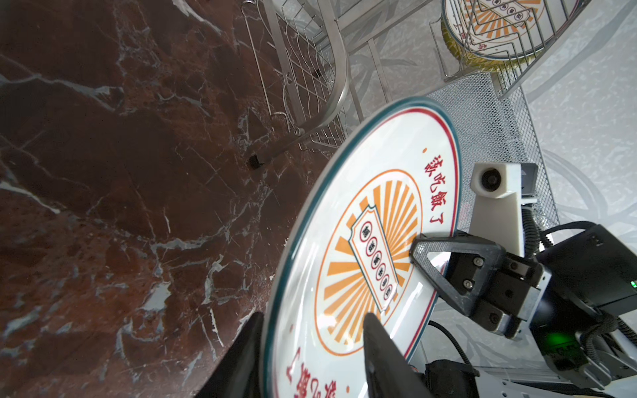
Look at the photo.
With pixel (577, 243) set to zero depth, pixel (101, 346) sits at -8 centimetres.
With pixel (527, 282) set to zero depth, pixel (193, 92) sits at 6 centimetres.
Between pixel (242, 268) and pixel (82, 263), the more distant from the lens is pixel (242, 268).
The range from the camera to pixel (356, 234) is 13 centimetres.
